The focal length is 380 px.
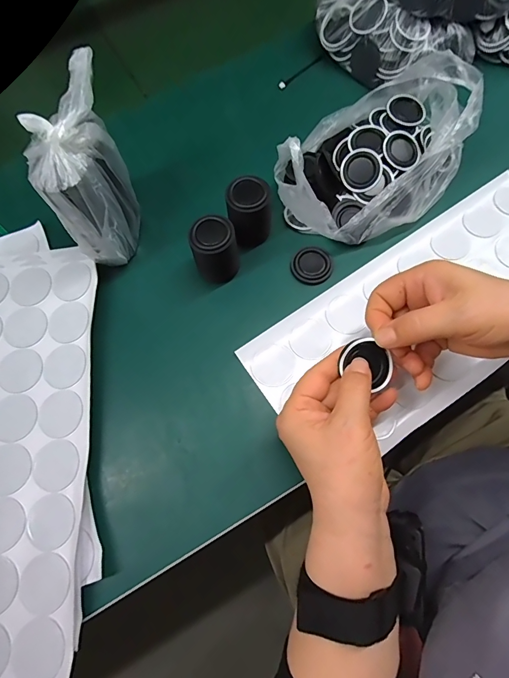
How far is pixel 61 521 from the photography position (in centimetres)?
29.4

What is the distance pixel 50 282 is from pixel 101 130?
0.149m

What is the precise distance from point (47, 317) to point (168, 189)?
0.601 feet

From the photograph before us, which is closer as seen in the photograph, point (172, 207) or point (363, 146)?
point (363, 146)

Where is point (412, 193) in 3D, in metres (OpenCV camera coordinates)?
(0.144, -0.132, 0.347)

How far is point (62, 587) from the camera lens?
27.8 centimetres

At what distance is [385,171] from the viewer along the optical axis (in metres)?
0.366

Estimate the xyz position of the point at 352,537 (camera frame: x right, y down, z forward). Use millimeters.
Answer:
(58, 117, 224)

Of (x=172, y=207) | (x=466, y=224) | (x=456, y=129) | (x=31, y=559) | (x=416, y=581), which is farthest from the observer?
(x=172, y=207)

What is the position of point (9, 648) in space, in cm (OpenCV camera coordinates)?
(-17.4, 22.0, 27.1)

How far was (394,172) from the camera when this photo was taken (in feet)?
1.200

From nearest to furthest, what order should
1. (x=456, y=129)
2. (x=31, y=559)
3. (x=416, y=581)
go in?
(x=416, y=581) < (x=31, y=559) < (x=456, y=129)

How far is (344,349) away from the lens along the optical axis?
0.279m

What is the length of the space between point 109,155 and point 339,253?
21.7 centimetres

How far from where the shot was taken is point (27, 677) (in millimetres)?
266

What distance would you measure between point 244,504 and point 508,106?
0.504m

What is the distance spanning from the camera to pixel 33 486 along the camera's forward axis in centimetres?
30.4

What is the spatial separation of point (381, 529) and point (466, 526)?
0.140 m

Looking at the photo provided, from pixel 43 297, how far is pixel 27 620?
25.8 centimetres

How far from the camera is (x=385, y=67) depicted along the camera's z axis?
409mm

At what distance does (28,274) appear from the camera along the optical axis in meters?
0.368

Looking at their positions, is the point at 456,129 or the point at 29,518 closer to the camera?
the point at 29,518
